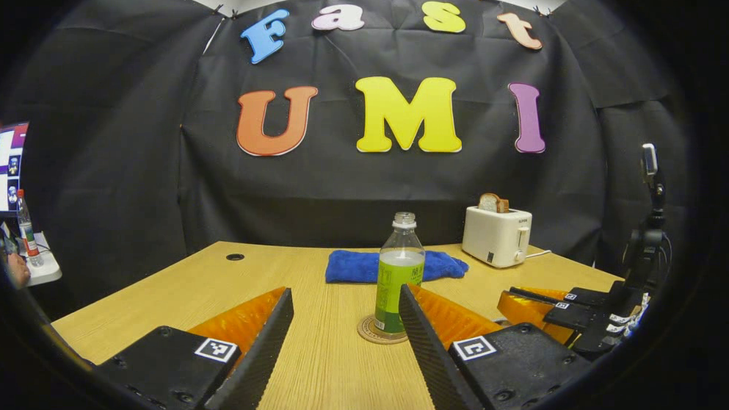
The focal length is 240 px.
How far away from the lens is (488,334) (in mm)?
74

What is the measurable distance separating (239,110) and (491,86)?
906 millimetres

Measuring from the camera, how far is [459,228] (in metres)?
0.727

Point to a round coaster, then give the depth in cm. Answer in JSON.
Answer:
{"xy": [374, 333], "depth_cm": 29.4}

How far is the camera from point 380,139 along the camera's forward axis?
0.667 m

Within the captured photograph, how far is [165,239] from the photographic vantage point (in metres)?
0.582

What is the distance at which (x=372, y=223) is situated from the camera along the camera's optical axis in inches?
27.66

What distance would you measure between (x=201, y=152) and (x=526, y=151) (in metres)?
1.143

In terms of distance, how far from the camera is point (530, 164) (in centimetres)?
65.3

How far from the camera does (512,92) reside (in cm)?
61.6

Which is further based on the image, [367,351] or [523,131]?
[523,131]

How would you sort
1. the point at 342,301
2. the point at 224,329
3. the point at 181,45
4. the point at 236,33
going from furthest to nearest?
1. the point at 236,33
2. the point at 181,45
3. the point at 342,301
4. the point at 224,329

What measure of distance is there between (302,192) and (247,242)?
0.292 metres

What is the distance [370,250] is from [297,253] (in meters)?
0.214

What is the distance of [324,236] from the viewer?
2.344 feet

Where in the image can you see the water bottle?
[399,273]

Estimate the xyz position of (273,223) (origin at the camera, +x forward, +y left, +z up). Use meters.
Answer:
(0.707, 0.292, -0.069)

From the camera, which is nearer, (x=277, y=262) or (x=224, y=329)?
(x=224, y=329)

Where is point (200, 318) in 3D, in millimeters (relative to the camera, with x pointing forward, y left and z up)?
(263, 256, -217)
